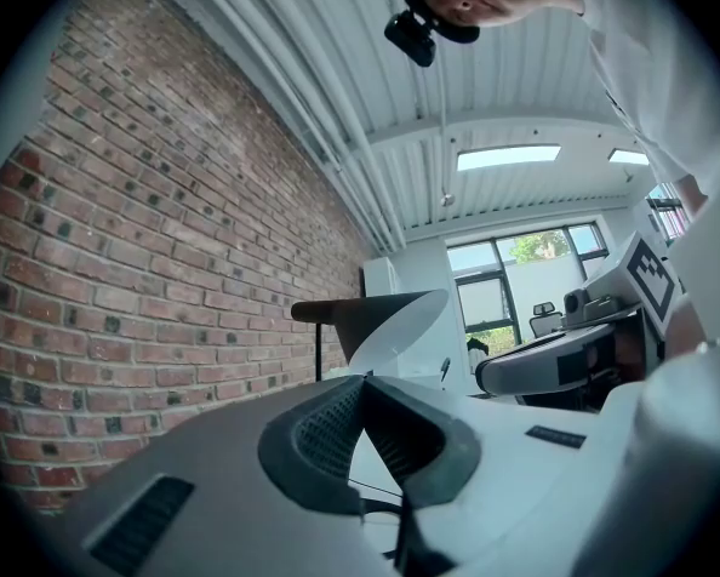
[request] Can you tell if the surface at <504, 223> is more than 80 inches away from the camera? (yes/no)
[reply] Yes.
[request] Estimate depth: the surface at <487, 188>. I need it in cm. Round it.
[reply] About 217 centimeters.
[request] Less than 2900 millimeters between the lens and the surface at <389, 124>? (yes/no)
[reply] Yes.
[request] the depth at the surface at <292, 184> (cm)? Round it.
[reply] About 101 centimeters.
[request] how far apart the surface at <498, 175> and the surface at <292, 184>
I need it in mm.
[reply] About 2645 millimeters.
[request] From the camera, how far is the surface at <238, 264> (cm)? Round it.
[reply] About 61 centimeters.
